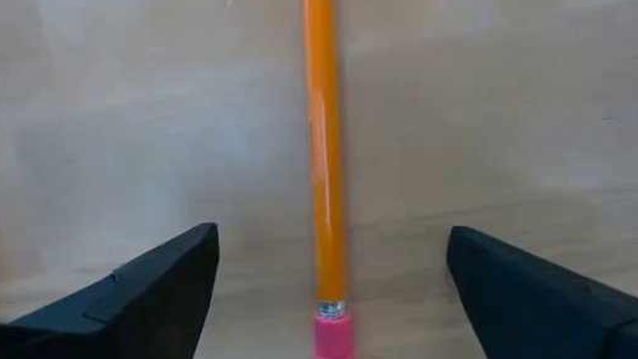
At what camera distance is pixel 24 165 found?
11.6 centimetres

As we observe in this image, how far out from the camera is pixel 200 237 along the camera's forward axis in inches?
3.63

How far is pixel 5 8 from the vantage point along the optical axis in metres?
0.112

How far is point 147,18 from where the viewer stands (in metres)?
0.108

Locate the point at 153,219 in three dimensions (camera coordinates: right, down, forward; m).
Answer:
(-0.048, 0.011, 0.114)

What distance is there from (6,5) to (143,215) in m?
0.072

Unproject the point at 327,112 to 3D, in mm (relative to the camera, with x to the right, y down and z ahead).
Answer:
(2, -17, 103)

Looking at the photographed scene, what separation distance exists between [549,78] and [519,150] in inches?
0.74

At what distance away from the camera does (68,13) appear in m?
0.110

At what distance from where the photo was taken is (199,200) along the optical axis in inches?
4.41

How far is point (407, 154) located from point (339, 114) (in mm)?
21

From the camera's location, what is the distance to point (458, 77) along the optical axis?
10.2 centimetres

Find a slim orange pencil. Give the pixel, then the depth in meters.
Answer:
[323,134], 0.104 meters

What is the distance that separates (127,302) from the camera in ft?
0.203

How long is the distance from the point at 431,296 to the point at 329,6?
0.080m
